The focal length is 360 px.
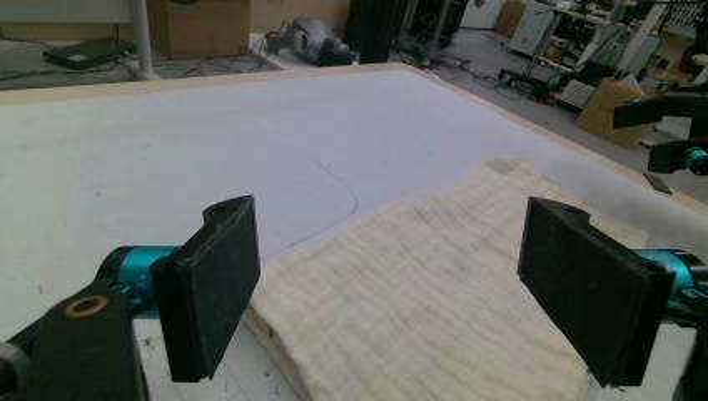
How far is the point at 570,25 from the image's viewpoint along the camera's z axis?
139.47 inches

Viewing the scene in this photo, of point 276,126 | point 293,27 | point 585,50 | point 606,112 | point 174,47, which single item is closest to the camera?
point 276,126

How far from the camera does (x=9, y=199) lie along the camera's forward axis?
0.20 m

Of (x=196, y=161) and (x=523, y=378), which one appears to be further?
(x=196, y=161)

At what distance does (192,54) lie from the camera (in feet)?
7.07

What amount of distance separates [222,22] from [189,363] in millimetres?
2493

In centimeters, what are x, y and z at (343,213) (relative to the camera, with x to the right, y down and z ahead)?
(-0.8, 0.9, 25.4)

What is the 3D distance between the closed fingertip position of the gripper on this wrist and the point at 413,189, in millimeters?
189

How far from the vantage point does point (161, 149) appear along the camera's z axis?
0.27 m

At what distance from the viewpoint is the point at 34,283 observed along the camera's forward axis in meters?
0.16

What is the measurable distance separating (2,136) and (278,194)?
0.19m

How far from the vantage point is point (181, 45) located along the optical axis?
2078 mm

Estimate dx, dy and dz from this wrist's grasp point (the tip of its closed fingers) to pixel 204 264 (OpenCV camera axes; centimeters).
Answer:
(-3.8, 0.5, -4.4)

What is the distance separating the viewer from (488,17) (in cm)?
463.0

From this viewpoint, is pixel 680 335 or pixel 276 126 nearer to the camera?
pixel 680 335

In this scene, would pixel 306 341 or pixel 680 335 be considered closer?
pixel 306 341

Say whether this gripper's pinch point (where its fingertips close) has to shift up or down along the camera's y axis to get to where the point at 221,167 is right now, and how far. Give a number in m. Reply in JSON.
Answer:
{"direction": "up", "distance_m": 0.031}

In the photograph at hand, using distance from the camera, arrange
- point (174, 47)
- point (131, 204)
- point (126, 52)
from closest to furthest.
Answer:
point (131, 204), point (126, 52), point (174, 47)

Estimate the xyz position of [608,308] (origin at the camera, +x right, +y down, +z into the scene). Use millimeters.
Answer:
(48, 21, 68)

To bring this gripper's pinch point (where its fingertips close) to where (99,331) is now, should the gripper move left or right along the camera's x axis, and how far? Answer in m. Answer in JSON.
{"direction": "left", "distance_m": 0.049}

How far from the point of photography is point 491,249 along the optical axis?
0.842 ft

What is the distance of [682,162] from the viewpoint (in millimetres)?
277

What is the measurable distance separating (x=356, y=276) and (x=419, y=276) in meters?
0.04

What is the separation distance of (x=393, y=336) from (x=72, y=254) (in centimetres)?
16.5

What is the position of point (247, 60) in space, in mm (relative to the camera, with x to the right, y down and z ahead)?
(-688, -902, 2335)

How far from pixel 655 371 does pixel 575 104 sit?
3.33 meters

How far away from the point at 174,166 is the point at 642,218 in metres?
0.42
